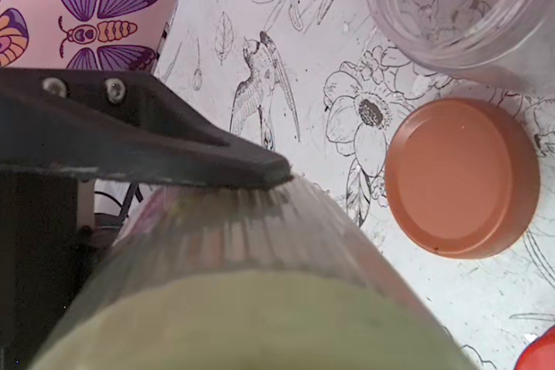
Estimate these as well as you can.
### Measure the width of the brown lid from the image. Answer in cm. Tell me briefly.
The brown lid: about 8.2 centimetres.

### What depth would a depth sensor at the camera report for the brown lid in cm? Tell me briefly.
Depth: 27.8 centimetres.

